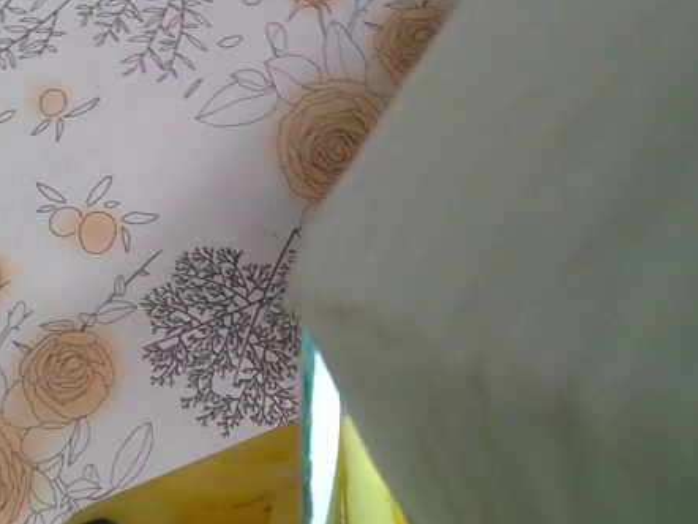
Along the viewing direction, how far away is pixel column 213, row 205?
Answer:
7.3 in.
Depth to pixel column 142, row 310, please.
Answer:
7.2 in.
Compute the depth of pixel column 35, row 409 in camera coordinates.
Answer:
7.0 in.
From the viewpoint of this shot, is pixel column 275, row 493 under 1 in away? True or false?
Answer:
False.
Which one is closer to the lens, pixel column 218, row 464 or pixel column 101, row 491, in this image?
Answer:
Pixel column 218, row 464.
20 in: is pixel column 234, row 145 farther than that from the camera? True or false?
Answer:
False.
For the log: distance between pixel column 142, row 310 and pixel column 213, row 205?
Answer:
1.5 in.
